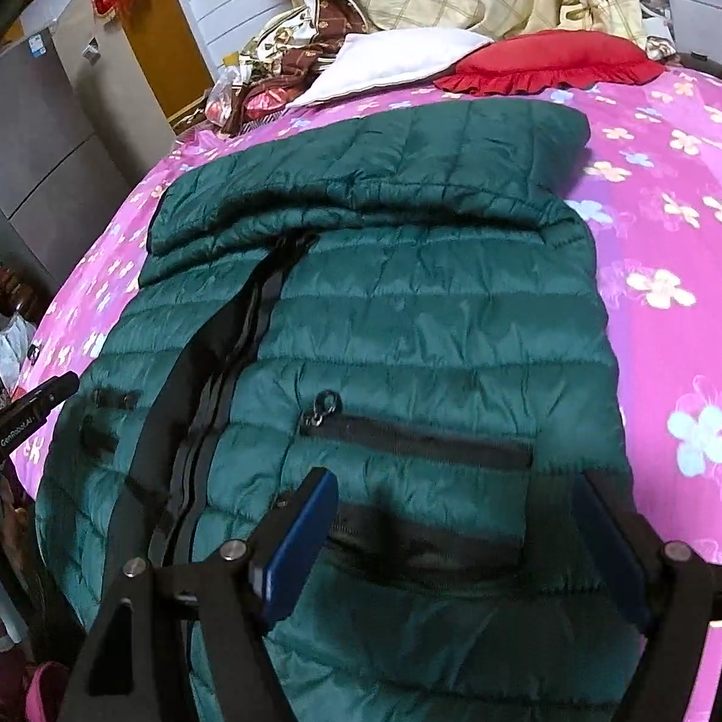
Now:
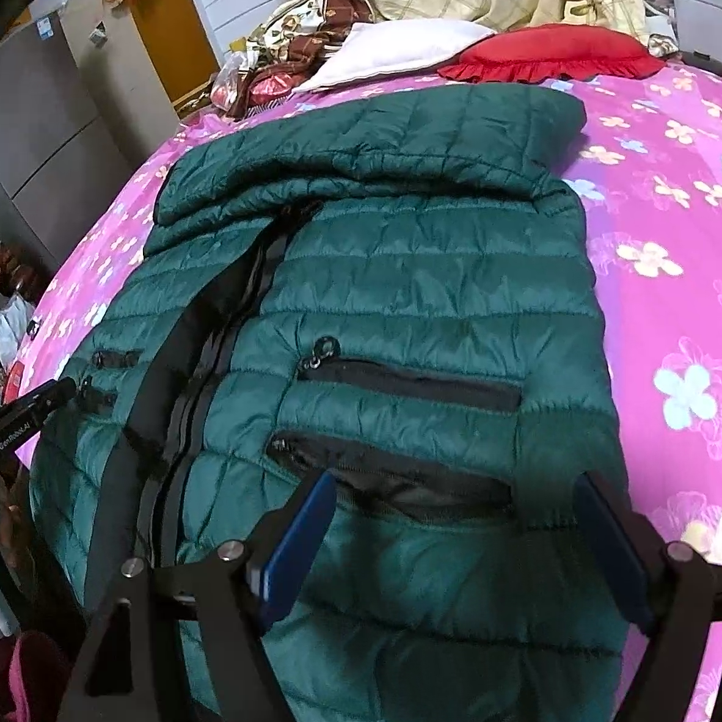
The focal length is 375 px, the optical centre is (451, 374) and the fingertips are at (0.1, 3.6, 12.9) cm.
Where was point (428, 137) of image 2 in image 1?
[426, 162]
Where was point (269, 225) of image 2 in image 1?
[264, 259]
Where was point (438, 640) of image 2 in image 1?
[453, 699]
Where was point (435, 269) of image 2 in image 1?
[439, 312]
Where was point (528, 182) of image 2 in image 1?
[534, 211]
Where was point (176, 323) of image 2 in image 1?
[173, 366]
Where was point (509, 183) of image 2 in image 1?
[514, 213]
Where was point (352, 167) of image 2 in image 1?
[348, 196]
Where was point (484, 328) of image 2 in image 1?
[492, 381]
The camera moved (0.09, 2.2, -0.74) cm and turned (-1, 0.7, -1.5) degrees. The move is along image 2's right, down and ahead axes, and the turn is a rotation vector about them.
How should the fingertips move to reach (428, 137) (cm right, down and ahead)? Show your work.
Same point in image 1: (426, 162)
Lens distortion: too large to triangulate
Estimated depth ≈ 22.5 cm
Right of the camera ≈ -1.6 cm
Down from the camera ≈ -16.7 cm
Offset = (right, down, depth) − fingertips = (-1.6, -16.7, 22.5) − (0.1, 3.6, 12.9) = (-1.7, -20.3, 9.6) cm
Is that point where the fingertips would close? no
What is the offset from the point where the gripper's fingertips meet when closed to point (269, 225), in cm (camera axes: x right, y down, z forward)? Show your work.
Same point in image 1: (264, 259)
Lens distortion: too large to triangulate
Estimated depth ≈ 24.5 cm
Right of the camera ≈ -13.8 cm
Down from the camera ≈ -11.4 cm
Offset = (right, down, depth) − fingertips = (-13.8, -11.4, 24.5) − (0.1, 3.6, 12.9) = (-13.9, -15.0, 11.6) cm
Is that point where the fingertips would close? no
